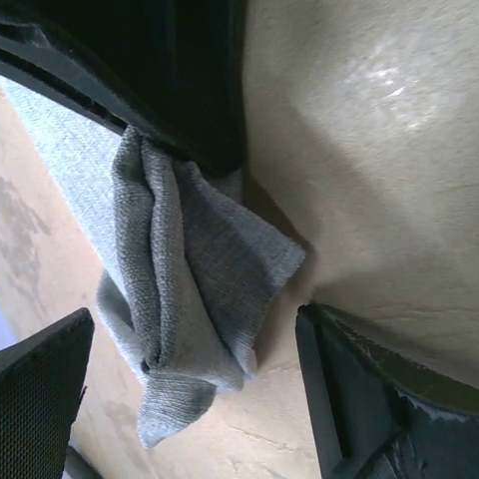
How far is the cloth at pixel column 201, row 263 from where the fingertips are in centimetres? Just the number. 2.3
